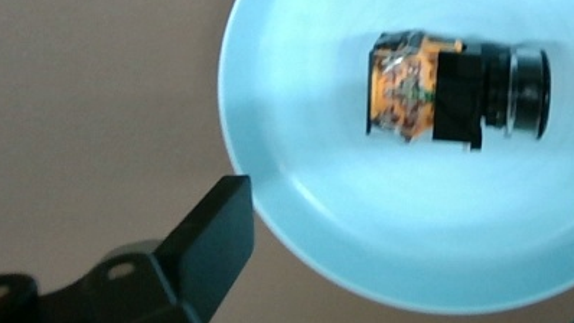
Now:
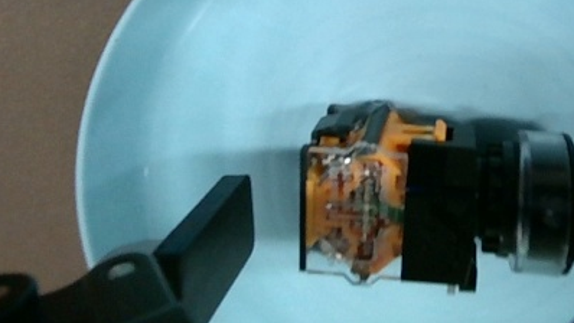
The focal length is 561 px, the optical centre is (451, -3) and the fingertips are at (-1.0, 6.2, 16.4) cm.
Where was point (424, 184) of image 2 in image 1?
[447, 77]
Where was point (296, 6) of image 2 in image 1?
out of view
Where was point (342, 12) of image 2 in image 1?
out of view
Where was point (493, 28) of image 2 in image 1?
out of view
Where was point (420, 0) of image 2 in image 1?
out of view
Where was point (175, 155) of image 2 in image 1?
[277, 65]
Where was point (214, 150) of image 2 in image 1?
[303, 61]
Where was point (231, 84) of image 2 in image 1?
[315, 18]
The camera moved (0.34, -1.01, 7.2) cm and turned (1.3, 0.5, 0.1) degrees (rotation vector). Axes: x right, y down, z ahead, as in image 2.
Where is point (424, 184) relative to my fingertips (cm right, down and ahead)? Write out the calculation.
In image 1: (447, 77)
Lens distortion: small
Without the rotation = (447, 77) rotated by (-1.3, -0.5, -0.1) degrees = (442, 90)
Shift in y = 90 - 184 = -94 px
Pixels from centre = 90 - (-3) = 93 px
Depth = (focal length × move down - pixels from centre × move ahead) / shift = (561 × (-1.01) - 93 × 7.2) / (-94) = (-566.61 - 669.6) / (-94) = -1236.21 / (-94) = 13.2 cm
Right of the camera = (x - centre x) × depth / focal length = (424 - 451) × 13.2 / 561 = -0.6 cm
Down from the camera = (y - centre y) × depth / focal length = (184 - (-3)) × 13.2 / 561 = 4.4 cm
Offset = (right, down, depth) - fingertips = (-0.6, 4.4, 13.2) - (-1.0, 6.2, 16.4) = (0.4, -1.8, -3.2) cm
Between the fingers? no
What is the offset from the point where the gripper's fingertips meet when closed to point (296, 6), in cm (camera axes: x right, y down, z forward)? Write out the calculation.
In image 1: out of view, so can't triangulate
Estimated depth ≈ 14.7 cm
Right of the camera = (x - centre x) × depth / focal length = (296 - 451) × 14.7 / 561 = -4.1 cm
Down from the camera = (y - centre y) × depth / focal length = (6 - (-3)) × 14.7 / 561 = 0.2 cm
Offset = (right, down, depth) - fingertips = (-4.1, 0.2, 14.7) - (-1.0, 6.2, 16.4) = (-3.1, -6.0, -1.7) cm
Between the fingers? no
